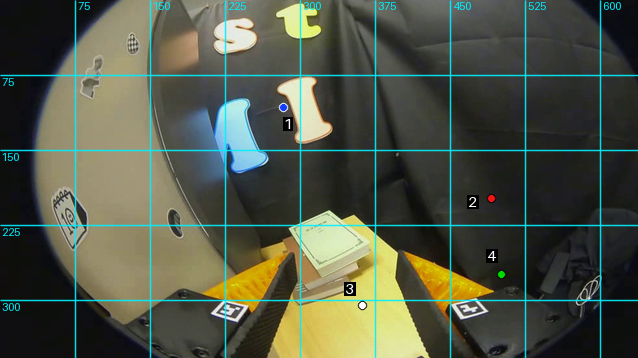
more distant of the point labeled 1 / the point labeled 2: the point labeled 1
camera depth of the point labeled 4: 50.8 centimeters
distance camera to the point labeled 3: 44.3 centimeters
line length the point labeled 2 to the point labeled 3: 57.0 centimeters
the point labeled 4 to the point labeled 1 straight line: 119.9 centimeters
